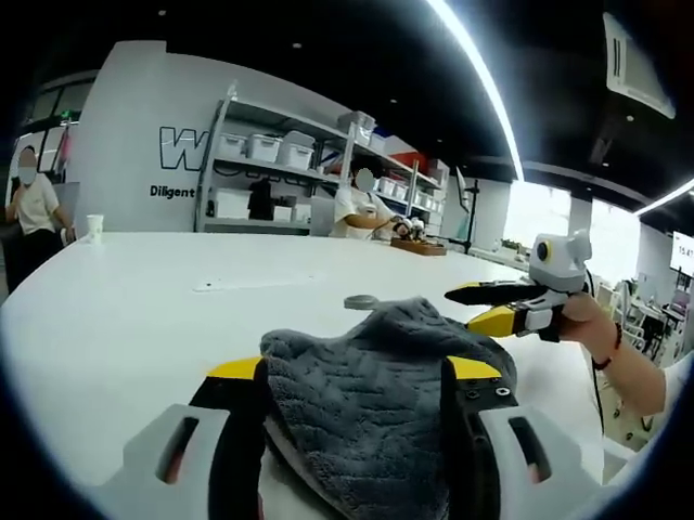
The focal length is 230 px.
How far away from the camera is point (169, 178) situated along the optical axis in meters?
1.707

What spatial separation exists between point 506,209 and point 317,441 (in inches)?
228.29

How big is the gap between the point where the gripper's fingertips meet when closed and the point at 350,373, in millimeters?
40

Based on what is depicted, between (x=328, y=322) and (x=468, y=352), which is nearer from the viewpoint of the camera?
(x=468, y=352)

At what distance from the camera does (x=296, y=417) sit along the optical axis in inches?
3.75

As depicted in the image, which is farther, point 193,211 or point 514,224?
point 514,224

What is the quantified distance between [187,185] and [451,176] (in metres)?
5.483

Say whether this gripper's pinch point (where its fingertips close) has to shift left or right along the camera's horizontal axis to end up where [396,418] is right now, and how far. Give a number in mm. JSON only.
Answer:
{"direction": "right", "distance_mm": 29}

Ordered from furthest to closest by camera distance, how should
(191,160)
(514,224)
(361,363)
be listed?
(514,224), (191,160), (361,363)

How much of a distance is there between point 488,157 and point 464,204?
3456mm

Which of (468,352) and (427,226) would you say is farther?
(427,226)

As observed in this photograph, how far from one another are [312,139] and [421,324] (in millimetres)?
2379

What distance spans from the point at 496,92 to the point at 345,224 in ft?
6.991

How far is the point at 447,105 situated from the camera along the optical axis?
2579 millimetres

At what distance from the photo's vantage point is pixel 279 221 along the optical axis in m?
2.299

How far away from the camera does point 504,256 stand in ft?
8.622

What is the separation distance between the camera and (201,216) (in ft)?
5.288

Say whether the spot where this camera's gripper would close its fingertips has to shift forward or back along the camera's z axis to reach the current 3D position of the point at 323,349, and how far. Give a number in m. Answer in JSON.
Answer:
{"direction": "forward", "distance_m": 0.045}

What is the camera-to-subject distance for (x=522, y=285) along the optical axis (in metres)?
0.235

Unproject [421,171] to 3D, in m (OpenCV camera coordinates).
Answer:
(1.453, -1.800, 4.349)

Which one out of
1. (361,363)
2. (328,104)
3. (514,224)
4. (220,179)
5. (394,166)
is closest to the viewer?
(361,363)

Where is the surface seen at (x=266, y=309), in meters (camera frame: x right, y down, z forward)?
(-0.122, 0.073, 0.309)

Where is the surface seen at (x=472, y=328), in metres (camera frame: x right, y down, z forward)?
(0.108, 0.062, 0.178)

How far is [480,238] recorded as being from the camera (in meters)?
4.779

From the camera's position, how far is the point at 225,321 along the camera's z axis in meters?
0.251

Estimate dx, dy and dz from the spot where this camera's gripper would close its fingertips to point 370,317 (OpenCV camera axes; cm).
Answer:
(2.0, 0.3, 8.0)

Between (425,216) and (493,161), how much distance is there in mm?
2194
